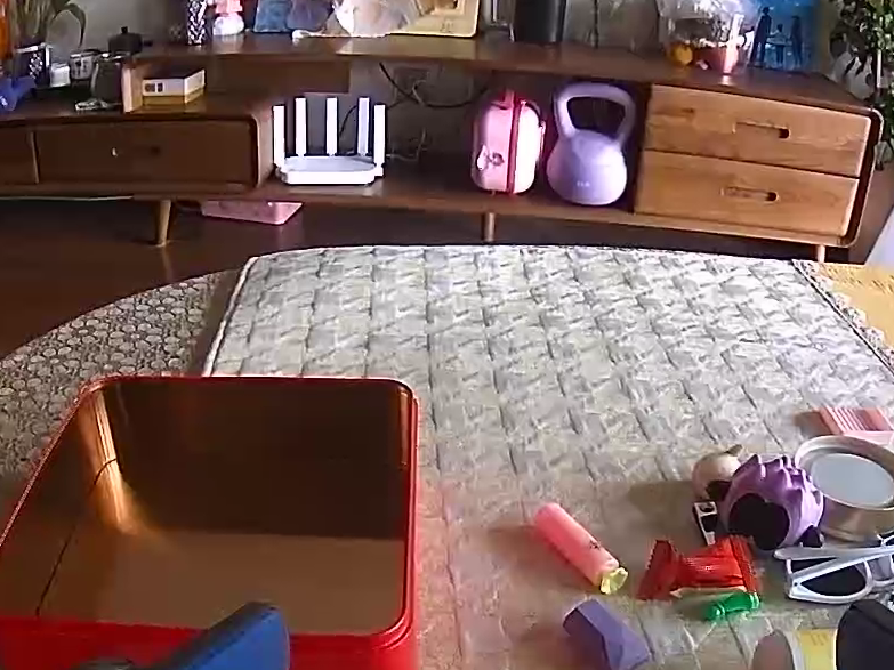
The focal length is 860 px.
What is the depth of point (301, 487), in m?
0.446
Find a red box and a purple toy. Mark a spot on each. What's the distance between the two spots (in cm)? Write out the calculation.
Red box: at (176, 502), depth ~ 42.9 cm
Purple toy: at (773, 508), depth ~ 42.3 cm
Gap in the image plane ~ 31.6 cm
Depth gap = 42.9 - 42.3 = 0.6 cm
Straight-line distance = sqrt(gap in the image plane**2 + depth gap**2) = sqrt(31.6**2 + 0.6**2) = 31.6 cm
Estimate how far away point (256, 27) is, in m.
1.823
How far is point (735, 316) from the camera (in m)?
0.693
